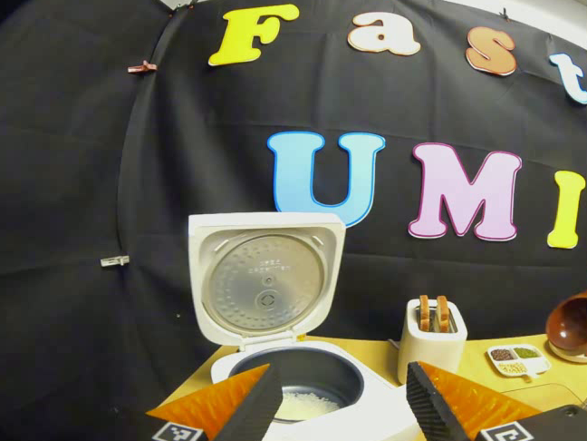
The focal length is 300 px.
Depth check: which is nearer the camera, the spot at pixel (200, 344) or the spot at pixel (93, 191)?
The spot at pixel (93, 191).
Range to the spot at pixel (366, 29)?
Approximately 73cm.
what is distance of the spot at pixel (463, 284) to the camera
Approximately 72cm.
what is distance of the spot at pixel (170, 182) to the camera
Approximately 86cm.
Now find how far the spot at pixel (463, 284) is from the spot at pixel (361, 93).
Approximately 71cm.
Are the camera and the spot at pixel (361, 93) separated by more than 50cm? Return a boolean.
True
